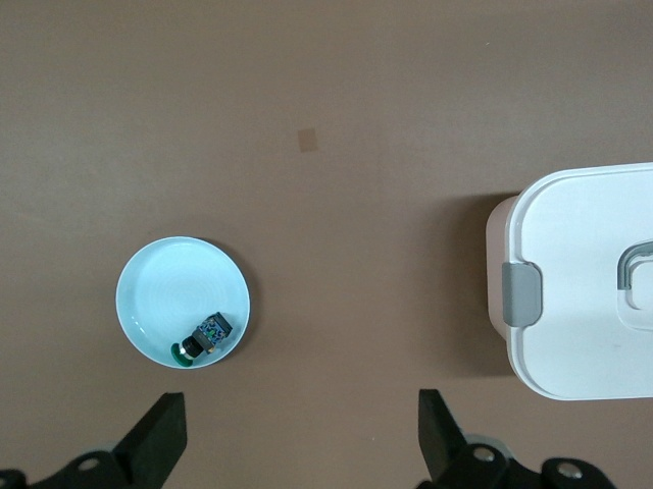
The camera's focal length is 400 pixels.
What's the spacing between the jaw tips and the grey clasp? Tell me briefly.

The fingertips are 12.0 in from the grey clasp.

